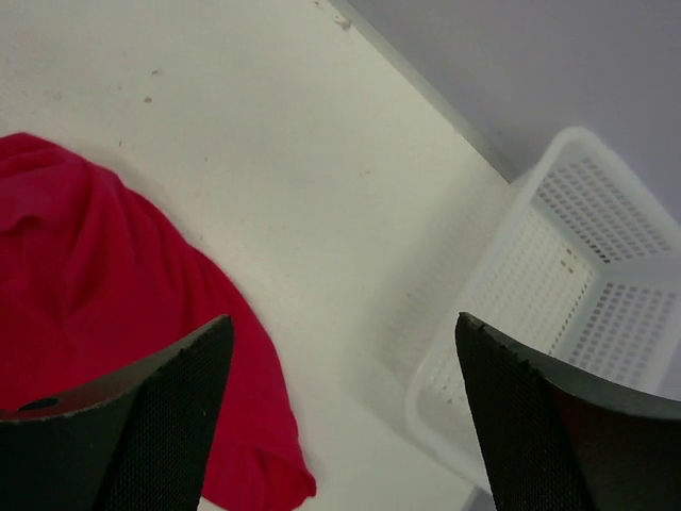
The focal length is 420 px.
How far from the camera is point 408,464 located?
464mm

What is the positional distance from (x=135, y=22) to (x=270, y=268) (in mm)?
254

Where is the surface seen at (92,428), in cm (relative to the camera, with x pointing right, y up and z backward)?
(-4.2, -2.7, -6.7)

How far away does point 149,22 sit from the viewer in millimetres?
377

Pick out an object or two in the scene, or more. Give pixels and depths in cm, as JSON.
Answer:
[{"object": "basket", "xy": [575, 277], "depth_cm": 54.7}, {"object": "t-shirt", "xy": [97, 289], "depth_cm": 29.4}]

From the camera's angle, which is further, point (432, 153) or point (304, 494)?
point (432, 153)

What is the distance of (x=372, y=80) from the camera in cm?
45.1

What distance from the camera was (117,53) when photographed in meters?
0.37

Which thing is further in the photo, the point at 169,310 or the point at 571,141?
the point at 571,141

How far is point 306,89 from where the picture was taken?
0.43m

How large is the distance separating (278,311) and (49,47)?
0.30 m

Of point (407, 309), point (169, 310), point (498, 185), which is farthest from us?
point (498, 185)

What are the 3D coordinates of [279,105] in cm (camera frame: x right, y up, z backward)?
(-7.0, 15.6, -41.7)

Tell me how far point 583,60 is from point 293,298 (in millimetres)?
343

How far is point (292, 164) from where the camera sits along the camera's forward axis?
42.1cm

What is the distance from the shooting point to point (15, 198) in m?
0.28

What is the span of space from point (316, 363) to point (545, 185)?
33.5 centimetres

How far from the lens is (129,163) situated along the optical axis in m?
0.37
